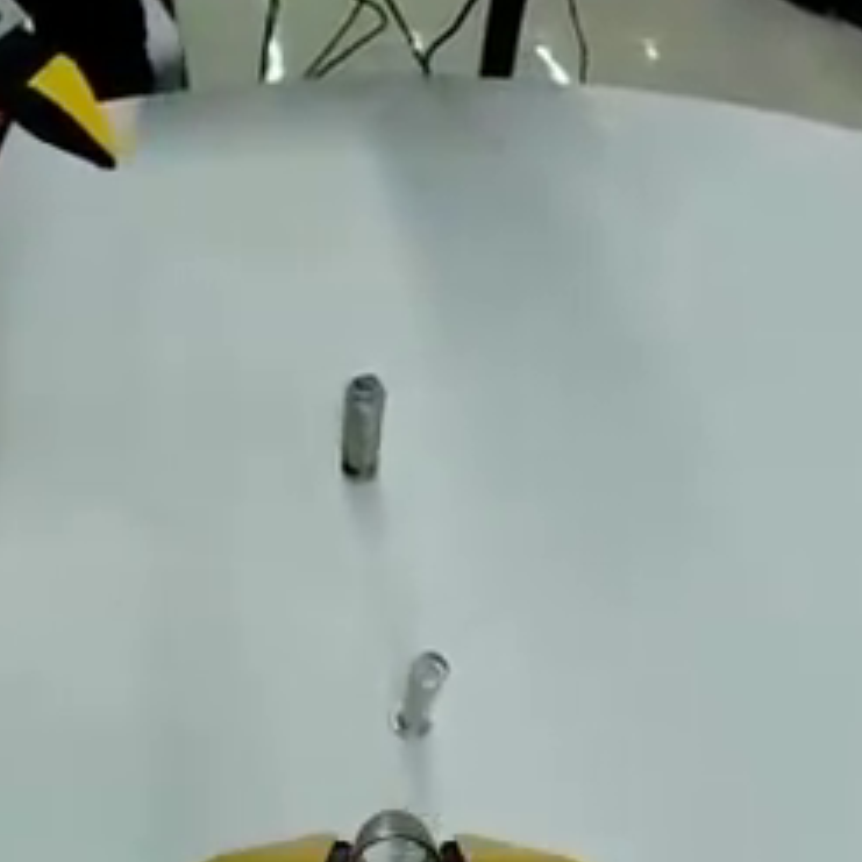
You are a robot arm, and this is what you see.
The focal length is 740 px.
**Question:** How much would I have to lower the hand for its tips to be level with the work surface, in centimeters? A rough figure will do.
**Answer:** 13

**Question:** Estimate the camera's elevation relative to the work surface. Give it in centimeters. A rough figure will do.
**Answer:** 27

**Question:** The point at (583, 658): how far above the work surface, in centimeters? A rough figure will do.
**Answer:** 0

